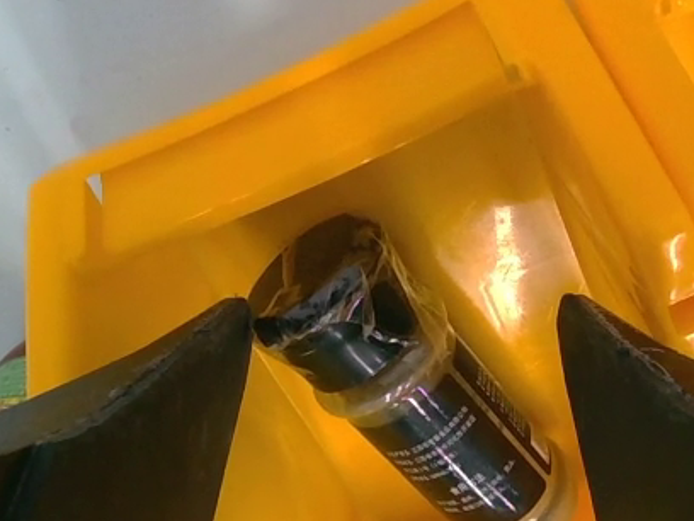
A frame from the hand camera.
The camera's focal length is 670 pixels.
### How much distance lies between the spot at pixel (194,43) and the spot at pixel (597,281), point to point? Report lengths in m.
0.12 meters

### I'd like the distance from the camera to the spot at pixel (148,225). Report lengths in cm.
14 centimeters

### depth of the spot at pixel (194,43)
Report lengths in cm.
16 centimeters

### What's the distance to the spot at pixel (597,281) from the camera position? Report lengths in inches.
6 inches

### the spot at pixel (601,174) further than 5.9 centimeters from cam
yes

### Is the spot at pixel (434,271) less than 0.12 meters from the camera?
no

